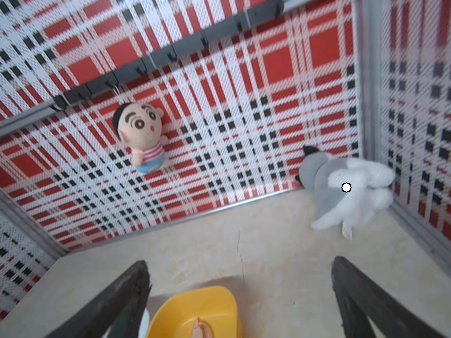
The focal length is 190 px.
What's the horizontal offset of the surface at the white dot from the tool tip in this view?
Approximately 227 mm to the right.
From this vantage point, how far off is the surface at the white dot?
Approximately 394 mm.
